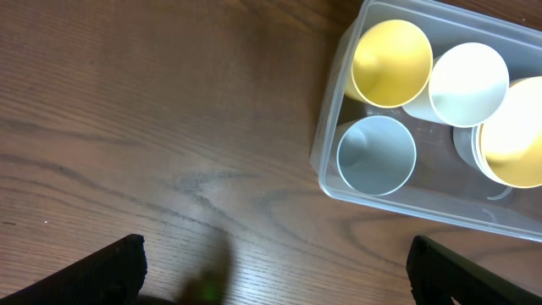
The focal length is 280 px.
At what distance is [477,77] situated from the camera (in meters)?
0.262

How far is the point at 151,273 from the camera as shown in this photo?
13.57 inches

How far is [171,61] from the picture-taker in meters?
0.313

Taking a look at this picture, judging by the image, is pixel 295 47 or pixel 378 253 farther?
pixel 378 253

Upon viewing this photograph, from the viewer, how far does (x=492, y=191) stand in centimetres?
36.5

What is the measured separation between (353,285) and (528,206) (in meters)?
0.263

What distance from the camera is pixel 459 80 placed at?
0.266 m

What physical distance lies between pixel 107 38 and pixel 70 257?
0.266 metres

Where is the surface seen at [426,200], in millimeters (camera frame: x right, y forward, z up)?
(194, 346, -60)

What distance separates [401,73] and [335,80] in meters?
0.066

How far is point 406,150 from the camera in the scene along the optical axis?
0.857ft

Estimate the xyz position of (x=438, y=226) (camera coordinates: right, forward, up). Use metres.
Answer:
(0.222, 0.367, -0.099)

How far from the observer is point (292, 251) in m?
0.356

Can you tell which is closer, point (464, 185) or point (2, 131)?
point (2, 131)

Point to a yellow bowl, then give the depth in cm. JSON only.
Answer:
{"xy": [517, 127], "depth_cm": 32.5}

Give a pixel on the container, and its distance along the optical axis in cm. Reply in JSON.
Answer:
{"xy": [326, 147], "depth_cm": 24.4}

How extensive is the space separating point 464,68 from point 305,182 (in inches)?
8.01

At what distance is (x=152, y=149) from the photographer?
324 mm

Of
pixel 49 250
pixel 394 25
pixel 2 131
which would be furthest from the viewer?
pixel 49 250
